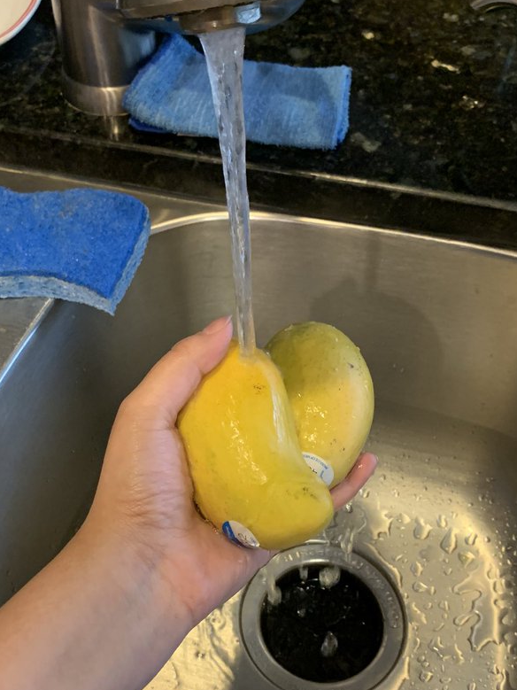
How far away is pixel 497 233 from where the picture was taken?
673 millimetres

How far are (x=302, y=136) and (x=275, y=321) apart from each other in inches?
7.5

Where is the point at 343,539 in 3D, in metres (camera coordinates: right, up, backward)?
(0.09, -0.20, -0.76)

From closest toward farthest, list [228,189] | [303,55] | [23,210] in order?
1. [228,189]
2. [23,210]
3. [303,55]

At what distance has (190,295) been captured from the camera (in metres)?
0.76

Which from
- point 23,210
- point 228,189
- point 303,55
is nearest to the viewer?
point 228,189

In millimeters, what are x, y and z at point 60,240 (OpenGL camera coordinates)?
(-171, 89, -648)

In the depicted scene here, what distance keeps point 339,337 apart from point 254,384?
4.3 inches

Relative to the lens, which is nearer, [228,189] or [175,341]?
[228,189]

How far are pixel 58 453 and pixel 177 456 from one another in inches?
8.0

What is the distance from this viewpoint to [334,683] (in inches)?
26.6

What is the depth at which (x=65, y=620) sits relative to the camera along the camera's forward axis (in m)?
0.46

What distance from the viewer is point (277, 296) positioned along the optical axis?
77 cm

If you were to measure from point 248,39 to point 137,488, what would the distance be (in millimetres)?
508

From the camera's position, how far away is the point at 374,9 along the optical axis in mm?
846

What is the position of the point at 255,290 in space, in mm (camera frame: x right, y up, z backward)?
(-3, 54, -765)

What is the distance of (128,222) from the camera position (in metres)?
0.67

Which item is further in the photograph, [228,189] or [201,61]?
[201,61]

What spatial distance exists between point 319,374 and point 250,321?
0.24 ft

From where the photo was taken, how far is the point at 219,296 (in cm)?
77

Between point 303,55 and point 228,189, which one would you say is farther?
point 303,55

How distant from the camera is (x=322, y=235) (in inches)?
28.1

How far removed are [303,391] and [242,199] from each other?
0.15 meters
